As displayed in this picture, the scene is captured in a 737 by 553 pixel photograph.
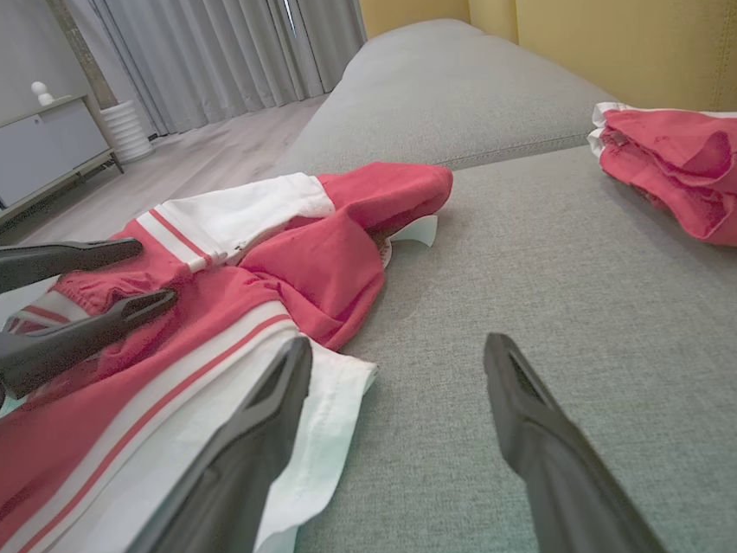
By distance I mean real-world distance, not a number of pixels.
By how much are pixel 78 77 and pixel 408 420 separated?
3.873 m

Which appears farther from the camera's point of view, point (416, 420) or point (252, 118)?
point (252, 118)

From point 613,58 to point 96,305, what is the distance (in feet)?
2.580

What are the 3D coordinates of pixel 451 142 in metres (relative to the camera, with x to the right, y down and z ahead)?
(0.112, -0.179, 0.585)

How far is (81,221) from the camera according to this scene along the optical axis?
218.2 centimetres

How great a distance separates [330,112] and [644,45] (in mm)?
544

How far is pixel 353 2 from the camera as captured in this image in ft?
10.702

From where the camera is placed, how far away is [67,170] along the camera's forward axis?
2.482 m

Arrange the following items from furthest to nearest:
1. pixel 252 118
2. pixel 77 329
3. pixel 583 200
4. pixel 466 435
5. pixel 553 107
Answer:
pixel 252 118
pixel 553 107
pixel 583 200
pixel 77 329
pixel 466 435

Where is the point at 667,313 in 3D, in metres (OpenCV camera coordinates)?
(0.135, 0.017, 0.184)

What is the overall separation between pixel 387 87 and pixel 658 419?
85.2 cm

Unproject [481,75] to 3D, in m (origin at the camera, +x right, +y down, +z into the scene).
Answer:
(0.206, -0.363, 0.795)

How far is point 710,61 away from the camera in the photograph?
46.8 centimetres

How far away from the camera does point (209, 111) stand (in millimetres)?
3731

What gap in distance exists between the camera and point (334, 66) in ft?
11.416

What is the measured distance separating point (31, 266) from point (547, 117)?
57.7cm

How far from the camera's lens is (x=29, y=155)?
89.19 inches

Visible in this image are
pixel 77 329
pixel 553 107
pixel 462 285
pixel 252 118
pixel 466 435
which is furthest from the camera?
pixel 252 118

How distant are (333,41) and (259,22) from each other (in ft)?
1.827

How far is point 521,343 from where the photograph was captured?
19.1cm

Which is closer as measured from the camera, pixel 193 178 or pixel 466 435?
pixel 466 435

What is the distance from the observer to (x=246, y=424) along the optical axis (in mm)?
80
